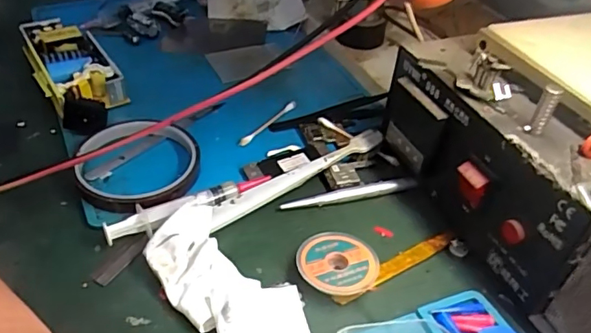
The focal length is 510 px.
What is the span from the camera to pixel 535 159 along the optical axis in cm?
25.7

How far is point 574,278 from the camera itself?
259mm

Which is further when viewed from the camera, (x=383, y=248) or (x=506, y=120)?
(x=383, y=248)

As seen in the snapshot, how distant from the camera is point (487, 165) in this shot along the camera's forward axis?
0.287 meters

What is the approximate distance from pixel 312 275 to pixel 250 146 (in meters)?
0.132

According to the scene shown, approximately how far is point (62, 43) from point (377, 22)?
27.7 cm

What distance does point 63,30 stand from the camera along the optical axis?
1.452 feet

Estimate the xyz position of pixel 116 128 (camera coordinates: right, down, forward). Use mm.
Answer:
(-131, -28, 367)

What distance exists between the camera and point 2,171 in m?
0.341

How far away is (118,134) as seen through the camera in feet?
1.199

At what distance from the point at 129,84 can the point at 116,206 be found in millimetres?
135

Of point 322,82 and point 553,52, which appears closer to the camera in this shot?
point 553,52

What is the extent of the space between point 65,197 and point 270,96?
18.5cm

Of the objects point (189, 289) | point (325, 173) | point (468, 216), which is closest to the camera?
point (189, 289)

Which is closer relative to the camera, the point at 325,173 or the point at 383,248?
the point at 383,248

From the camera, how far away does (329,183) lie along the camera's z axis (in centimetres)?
36.0

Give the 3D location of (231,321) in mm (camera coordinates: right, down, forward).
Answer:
(-33, 79, 260)

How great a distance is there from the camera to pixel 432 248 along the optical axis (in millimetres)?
322

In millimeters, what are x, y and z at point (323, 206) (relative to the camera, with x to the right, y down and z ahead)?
(18, 27, 344)

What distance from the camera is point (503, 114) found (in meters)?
0.284

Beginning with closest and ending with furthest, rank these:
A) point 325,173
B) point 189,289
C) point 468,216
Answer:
point 189,289
point 468,216
point 325,173

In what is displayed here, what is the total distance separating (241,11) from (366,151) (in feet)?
0.832

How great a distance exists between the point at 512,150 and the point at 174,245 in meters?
0.187
